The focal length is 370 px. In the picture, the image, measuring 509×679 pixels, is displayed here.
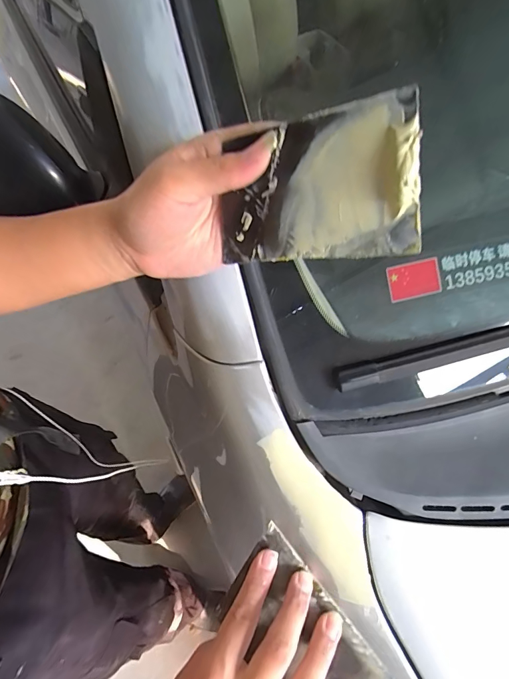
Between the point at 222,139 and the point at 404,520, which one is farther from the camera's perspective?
the point at 404,520

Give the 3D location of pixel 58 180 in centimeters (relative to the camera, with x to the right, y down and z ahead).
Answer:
(-17.7, -14.4, 33.9)

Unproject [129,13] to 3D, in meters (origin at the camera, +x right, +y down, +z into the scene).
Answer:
(-0.092, -0.240, 0.275)

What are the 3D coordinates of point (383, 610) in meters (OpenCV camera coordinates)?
(0.093, 0.197, 0.272)

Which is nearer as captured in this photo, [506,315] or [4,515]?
[506,315]

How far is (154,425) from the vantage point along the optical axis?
1322 millimetres

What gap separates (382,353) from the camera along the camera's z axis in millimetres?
303

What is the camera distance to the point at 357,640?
0.901 feet

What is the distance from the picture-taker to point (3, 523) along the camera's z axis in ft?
1.30

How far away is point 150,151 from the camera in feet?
0.99

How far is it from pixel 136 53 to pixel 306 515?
37.2 cm

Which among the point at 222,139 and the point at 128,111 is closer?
the point at 222,139

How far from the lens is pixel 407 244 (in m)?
0.20

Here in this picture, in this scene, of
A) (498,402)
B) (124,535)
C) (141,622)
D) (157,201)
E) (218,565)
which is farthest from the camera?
(218,565)

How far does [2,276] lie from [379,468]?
331mm

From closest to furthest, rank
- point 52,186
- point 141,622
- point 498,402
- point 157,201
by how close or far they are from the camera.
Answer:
point 157,201 < point 498,402 < point 52,186 < point 141,622

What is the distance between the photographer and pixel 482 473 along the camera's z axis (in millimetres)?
288

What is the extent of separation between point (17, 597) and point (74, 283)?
0.38 m

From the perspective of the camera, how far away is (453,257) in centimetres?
30.0

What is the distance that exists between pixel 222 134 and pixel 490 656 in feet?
1.60

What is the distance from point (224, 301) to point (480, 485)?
24.0 cm

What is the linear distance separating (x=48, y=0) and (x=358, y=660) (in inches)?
51.42

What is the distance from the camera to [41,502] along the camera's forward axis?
0.47 meters
